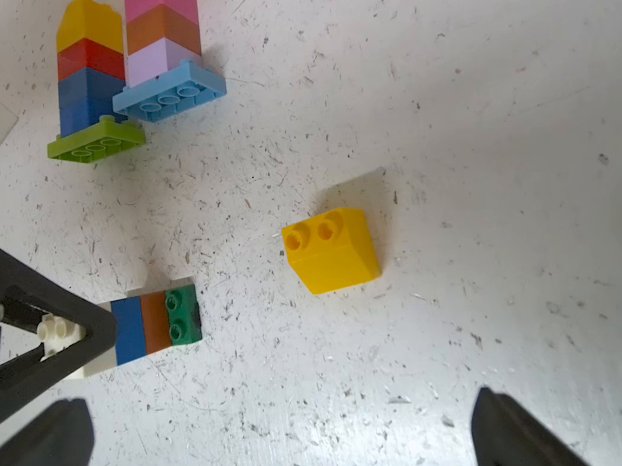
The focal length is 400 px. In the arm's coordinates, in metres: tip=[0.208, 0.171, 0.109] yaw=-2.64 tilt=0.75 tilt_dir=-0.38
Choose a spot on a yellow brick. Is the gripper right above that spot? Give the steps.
Yellow brick: at (330, 251)
Spot straight below the gripper: (393, 334)
Error right in the picture ≈ -0.018 m
Error up in the picture ≈ 0.036 m
Picture right, in the arm's axes = (cos(yaw), sin(yaw)) = (cos(-2.64), sin(-2.64)) = (-0.877, -0.481)
Picture up, in the arm's axes = (-sin(yaw), cos(yaw)) = (0.481, -0.877)
Move = error right × picture right + error up × picture up = -0.018 × (-0.877, -0.481) + 0.036 × (0.481, -0.877) = (0.033, -0.023) m
New position = tip + move = (0.208, 0.171) + (0.033, -0.023) = (0.241, 0.148) m
Length of the move = √(0.033² + (-0.023)²) = 0.040 m
Lined up (within 0.02 m)? 0.040 ≥ 0.02, so no
